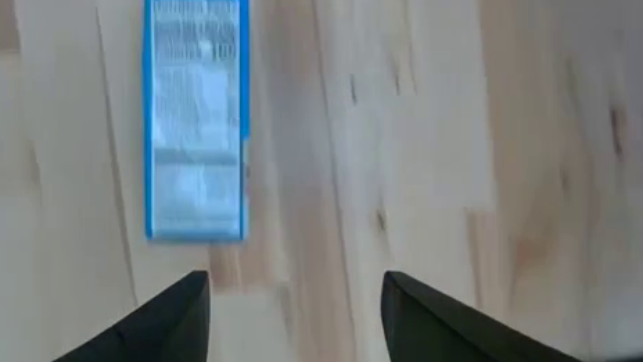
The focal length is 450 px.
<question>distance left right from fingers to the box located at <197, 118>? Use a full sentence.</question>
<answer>I need to move sideways to line up with the box located at <197, 118>, and the move is 3.5 centimetres to the left.</answer>
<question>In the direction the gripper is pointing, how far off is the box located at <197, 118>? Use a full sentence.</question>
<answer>The fingertips would draw even with the box located at <197, 118> after a forward move of 9.5 centimetres.</answer>
